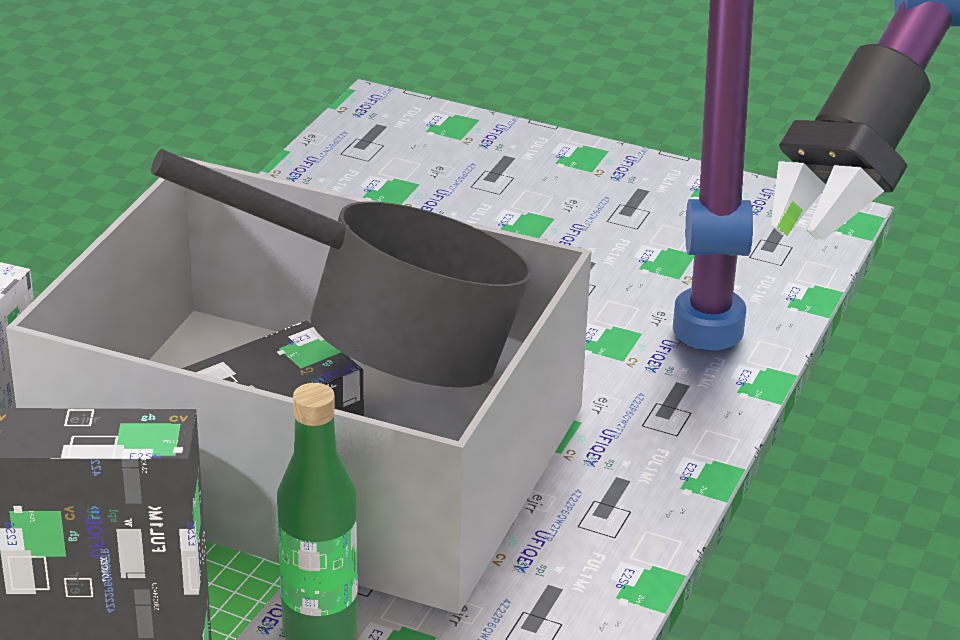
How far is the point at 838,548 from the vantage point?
9.370ft

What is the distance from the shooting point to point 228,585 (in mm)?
1722

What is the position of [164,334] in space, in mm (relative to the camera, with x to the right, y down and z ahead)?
(-297, 14, 1989)

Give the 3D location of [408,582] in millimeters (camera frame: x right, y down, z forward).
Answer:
(-58, 211, 1702)

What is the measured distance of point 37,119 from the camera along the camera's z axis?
3.764 meters

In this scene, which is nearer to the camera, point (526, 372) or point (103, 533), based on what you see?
point (103, 533)

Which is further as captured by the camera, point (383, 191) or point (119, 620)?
point (383, 191)

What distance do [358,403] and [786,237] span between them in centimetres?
54.3

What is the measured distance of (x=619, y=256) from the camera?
214.1 cm

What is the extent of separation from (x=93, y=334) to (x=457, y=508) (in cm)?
40.8

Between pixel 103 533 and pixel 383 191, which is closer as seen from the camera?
pixel 103 533

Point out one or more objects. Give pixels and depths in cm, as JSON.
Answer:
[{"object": "pot", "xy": [386, 290], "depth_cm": 171.7}]

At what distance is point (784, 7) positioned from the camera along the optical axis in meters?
4.199

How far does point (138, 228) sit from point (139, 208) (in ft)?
0.062

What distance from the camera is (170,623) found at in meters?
1.522

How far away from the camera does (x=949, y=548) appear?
2861 mm

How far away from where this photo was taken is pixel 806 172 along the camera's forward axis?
1.556 m

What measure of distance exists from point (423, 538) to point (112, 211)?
196.4 centimetres
